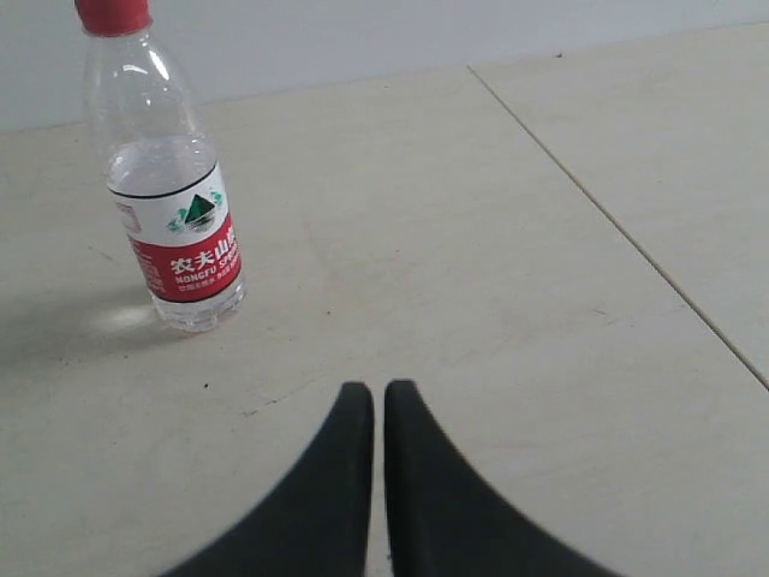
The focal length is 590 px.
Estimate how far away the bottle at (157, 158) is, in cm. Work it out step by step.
Real span ≈ 6.0 cm
Endpoints: (106, 179), (208, 138)
Span in pixels = √((208 - 106)² + (179 - 138)²) = 110 px
Distance = focal length · real span / span in pixels = 590 · 6.0 / 110 = 32.2 cm
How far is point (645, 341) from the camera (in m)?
0.42
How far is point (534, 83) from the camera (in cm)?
68.5
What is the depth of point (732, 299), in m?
0.45
